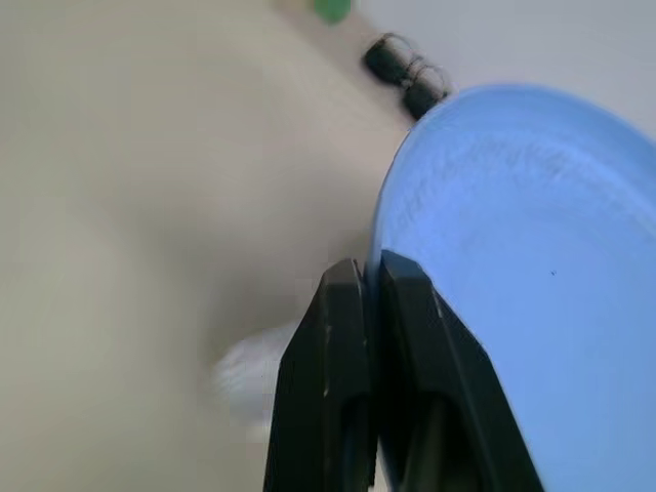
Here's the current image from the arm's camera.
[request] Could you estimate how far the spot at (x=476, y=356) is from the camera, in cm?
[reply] around 6.5 centimeters
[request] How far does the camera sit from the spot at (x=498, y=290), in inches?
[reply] around 5.2 inches
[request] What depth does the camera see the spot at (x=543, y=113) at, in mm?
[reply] around 159 millimeters
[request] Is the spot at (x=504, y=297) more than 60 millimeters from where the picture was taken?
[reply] yes
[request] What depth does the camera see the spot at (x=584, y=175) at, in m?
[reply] around 0.171 meters
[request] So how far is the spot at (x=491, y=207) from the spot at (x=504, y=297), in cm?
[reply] around 3.4 centimeters
